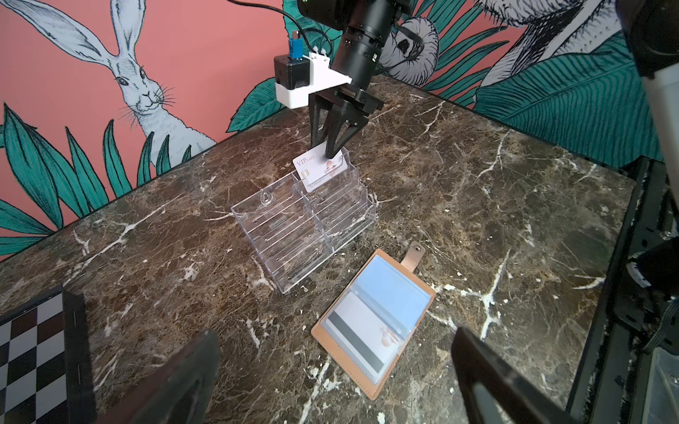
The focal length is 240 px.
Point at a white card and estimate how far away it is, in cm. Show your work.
Position in the image: (317, 168)
Opposite edges: (311, 149), (329, 179)
Size in the image = √((329 − 311)² + (179 − 149)²) = 35 px
Actual size ≈ 5.5 cm
Depth = focal length × actual size ÷ size in the image = 240 × 5.5 ÷ 35 = 37.7 cm
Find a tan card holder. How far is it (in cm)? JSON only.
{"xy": [371, 389], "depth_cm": 28.3}
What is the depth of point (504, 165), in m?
0.50
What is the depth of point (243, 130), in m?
0.64
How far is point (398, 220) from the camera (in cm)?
43.0
